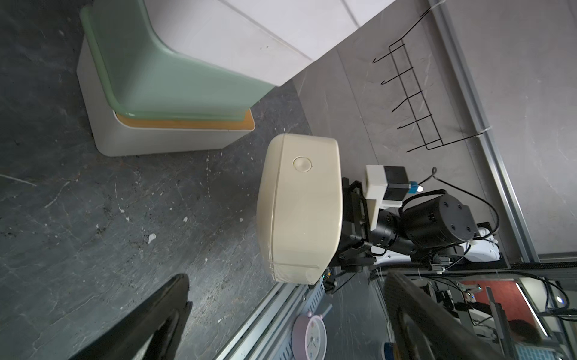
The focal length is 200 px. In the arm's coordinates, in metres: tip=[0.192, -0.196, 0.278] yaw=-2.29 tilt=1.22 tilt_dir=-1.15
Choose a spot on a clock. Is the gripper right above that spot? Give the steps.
Clock: pixel (309, 330)
Going straight down, the gripper lands at: (124, 299)
Offset right in the picture ≈ 0.364 m
Offset up in the picture ≈ -0.051 m
Picture right, in the arm's axes = (cos(yaw), sin(yaw)) = (cos(-2.29), sin(-2.29)) = (-0.659, -0.752)
Picture up, in the arm's axes = (-sin(yaw), cos(yaw)) = (0.752, -0.659)
Move = offset right × picture right + offset up × picture up = 0.364 × (-0.659, -0.752) + (-0.051) × (0.752, -0.659) = (-0.278, -0.240) m
New position = tip + move = (0.192, -0.196) + (-0.278, -0.240) = (-0.086, -0.436) m
Distance to move = √((-0.278)² + (-0.240)²) = 0.367 m
Lined up (within 0.02 m)? 0.367 ≥ 0.02, so no
